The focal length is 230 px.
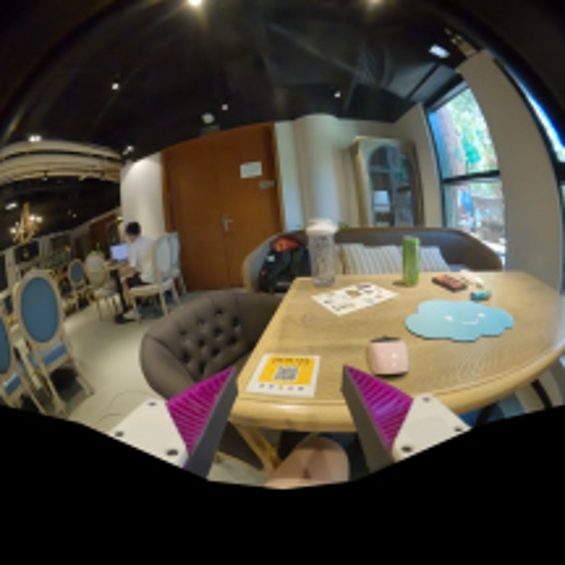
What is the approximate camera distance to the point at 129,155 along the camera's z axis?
2898 millimetres

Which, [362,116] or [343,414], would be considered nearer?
[343,414]

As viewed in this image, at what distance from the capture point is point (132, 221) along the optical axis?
10.463ft

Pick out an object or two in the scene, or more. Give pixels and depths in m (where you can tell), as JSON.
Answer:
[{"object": "grey tufted tub armchair", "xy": [205, 330], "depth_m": 0.780}, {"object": "glass-fronted grey cabinet", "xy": [383, 179]}]

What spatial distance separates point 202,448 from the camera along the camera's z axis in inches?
2.88

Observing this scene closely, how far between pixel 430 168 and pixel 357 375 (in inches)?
119.60

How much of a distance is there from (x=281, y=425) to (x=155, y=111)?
373.2 cm

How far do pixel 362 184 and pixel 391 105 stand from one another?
1.420 meters

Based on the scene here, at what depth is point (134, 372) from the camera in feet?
4.662

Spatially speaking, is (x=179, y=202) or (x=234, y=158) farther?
(x=179, y=202)

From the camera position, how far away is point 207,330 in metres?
0.791

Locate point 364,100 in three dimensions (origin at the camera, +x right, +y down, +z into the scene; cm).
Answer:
(113.0, -249.6, 221.1)

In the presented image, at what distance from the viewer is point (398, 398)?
0.318 feet

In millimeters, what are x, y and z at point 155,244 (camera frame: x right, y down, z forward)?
(-1408, -421, 2241)

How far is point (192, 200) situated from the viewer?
3.194m

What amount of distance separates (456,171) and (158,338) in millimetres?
2954

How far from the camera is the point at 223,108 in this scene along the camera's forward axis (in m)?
2.302

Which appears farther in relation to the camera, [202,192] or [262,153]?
[202,192]
